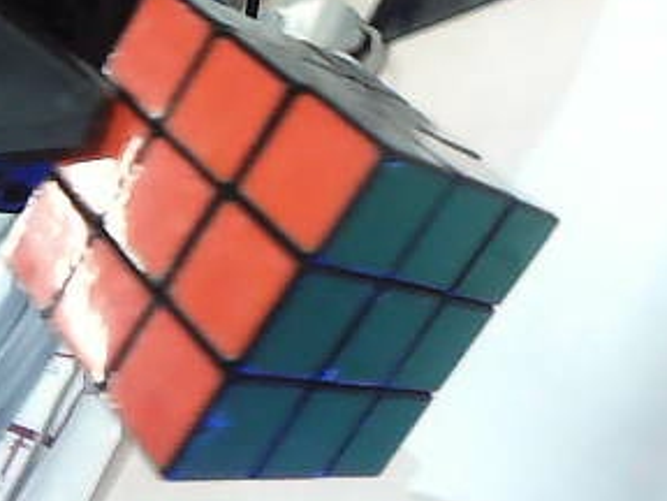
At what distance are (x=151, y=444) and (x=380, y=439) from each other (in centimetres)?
4.3

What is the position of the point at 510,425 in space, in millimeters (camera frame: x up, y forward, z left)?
(-66, 413, -67)

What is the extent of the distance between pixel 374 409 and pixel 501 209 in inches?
1.52

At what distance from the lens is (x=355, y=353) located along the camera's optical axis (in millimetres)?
161

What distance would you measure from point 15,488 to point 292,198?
0.607 m

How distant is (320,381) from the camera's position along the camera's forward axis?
0.526 feet

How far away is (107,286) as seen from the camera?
0.543ft

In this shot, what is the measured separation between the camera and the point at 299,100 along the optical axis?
149mm

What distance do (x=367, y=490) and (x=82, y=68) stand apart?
310mm

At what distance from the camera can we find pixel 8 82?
194mm

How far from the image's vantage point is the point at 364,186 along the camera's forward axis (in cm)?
14.1

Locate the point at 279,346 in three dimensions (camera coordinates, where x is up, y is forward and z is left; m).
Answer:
(-0.013, 0.149, 0.008)

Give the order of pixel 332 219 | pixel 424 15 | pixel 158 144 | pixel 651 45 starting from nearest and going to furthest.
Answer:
1. pixel 332 219
2. pixel 158 144
3. pixel 651 45
4. pixel 424 15

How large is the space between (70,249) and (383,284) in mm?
54

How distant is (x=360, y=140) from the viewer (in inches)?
5.60

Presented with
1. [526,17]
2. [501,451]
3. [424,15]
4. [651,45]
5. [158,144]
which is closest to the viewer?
[158,144]

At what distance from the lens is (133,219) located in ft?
0.541

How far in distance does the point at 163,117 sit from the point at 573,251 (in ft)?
1.002

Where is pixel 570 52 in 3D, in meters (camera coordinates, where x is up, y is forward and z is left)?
(0.099, 0.529, -0.118)

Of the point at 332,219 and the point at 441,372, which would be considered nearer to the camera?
the point at 332,219

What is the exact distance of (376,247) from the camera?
15.0 cm

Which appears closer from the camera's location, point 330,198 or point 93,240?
point 330,198

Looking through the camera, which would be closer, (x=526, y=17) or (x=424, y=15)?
(x=526, y=17)
